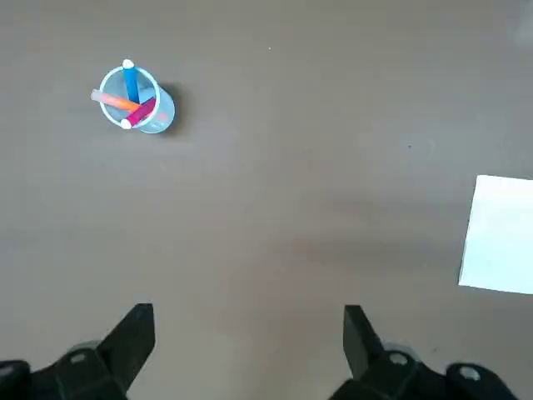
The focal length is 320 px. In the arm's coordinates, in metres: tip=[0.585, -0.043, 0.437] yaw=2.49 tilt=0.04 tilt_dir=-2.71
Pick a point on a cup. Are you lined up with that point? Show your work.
Cup: at (155, 113)
Where the gripper would land: (262, 211)
Gap right in the picture ≈ -0.159 m
Gap up in the picture ≈ 0.158 m
Picture right, in the arm's axes = (cos(yaw), sin(yaw)) = (cos(2.49), sin(2.49)) = (-0.795, 0.606)
Picture up, in the arm's axes = (-sin(yaw), cos(yaw)) = (-0.606, -0.795)
Move = gap right × picture right + gap up × picture up = -0.159 × (-0.795, 0.606) + 0.158 × (-0.606, -0.795) = (0.031, -0.222) m
New position = tip + move = (0.585, -0.043) + (0.031, -0.222) = (0.616, -0.265) m
Length of the move = √(0.031² + (-0.222)²) = 0.224 m
Lined up (within 0.02 m)? 0.224 ≥ 0.02, so no
